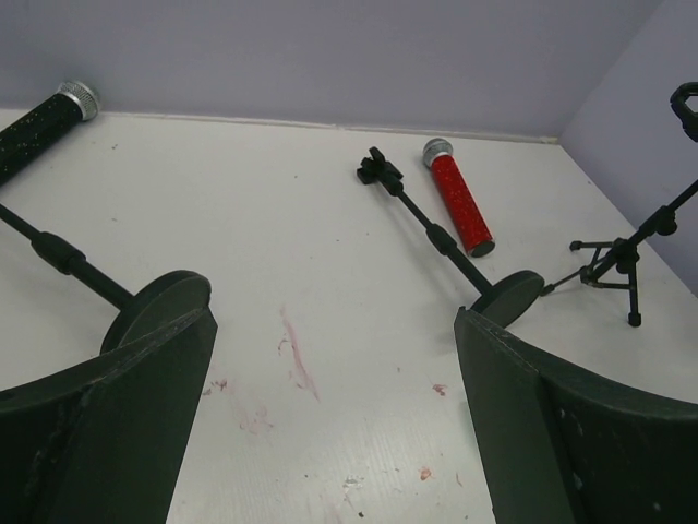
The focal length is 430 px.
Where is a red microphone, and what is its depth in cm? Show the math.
Location: (464, 212)
Edges: (445, 202), (469, 192)
Size in the image = √((469 - 445)² + (202 - 192)²) = 26 px
Real size ≈ 4.0 cm
Distance from the camera = focal length · real size / size in the image = 430 · 4.0 / 26 = 66.2 cm
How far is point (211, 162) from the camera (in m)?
0.587
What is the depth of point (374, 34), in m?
0.638
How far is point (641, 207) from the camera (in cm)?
83.5
